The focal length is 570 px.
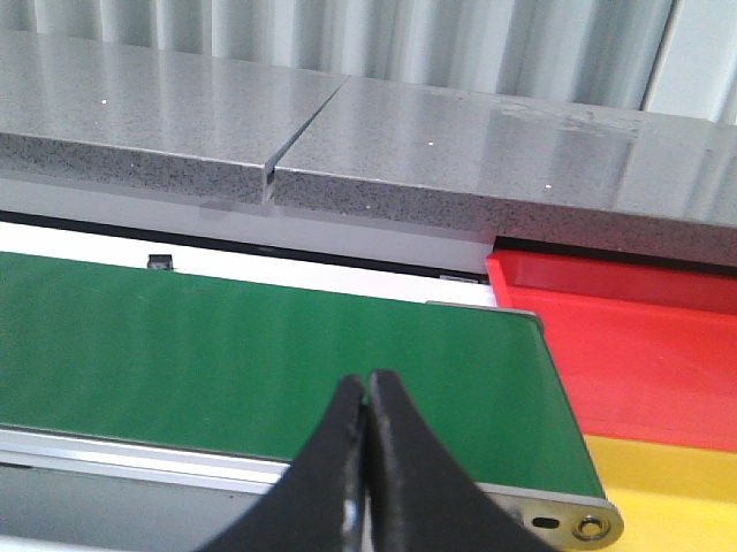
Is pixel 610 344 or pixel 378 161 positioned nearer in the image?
pixel 610 344

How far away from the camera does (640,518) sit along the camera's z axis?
323 millimetres

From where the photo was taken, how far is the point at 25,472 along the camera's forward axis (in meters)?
0.258

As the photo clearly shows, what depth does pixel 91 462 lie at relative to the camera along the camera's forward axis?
0.252m

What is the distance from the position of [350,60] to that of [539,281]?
64.4cm

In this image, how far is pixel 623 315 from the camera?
1.762 feet

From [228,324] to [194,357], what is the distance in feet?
0.114

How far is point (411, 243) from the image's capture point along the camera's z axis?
570 millimetres

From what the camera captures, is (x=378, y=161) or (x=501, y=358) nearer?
(x=501, y=358)

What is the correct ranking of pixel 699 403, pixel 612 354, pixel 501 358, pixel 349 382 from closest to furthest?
pixel 349 382 < pixel 501 358 < pixel 699 403 < pixel 612 354

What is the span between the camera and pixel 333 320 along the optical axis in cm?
35.2

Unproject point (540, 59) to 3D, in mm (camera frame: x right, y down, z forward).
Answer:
(322, -374, 1048)

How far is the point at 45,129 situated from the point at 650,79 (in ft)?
3.137

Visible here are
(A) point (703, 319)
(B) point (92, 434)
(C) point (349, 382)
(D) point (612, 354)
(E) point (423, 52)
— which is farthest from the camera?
(E) point (423, 52)

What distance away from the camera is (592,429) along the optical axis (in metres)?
0.343

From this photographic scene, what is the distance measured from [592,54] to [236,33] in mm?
647

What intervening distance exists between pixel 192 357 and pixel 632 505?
0.264 meters

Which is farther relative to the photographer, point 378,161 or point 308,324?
point 378,161

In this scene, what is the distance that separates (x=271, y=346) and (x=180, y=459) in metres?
0.085

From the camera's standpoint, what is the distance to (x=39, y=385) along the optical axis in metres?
0.275

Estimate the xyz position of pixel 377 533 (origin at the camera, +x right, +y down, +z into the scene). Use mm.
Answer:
(2, 45, 94)

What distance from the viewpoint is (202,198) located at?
560 mm

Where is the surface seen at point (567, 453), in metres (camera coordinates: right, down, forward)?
(0.095, 0.090, 0.269)
